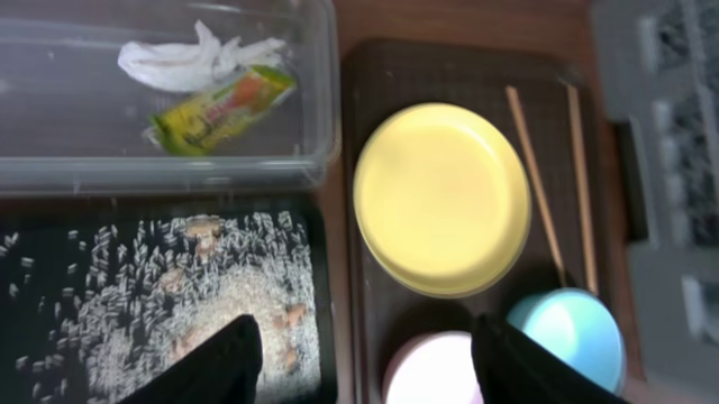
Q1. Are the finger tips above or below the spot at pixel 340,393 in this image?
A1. Above.

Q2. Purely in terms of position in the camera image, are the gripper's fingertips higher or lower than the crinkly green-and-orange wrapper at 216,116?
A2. Lower.

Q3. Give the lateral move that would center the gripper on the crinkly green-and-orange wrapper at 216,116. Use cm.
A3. Left: 12.4 cm.

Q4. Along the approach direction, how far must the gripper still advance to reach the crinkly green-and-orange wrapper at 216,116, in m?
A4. 0.238 m.

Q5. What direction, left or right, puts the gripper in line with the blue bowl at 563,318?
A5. Right.

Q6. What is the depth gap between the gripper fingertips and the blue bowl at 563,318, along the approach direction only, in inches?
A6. 8.8 in.

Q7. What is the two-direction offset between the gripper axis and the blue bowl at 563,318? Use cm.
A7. Right: 21.5 cm, down: 21.0 cm.

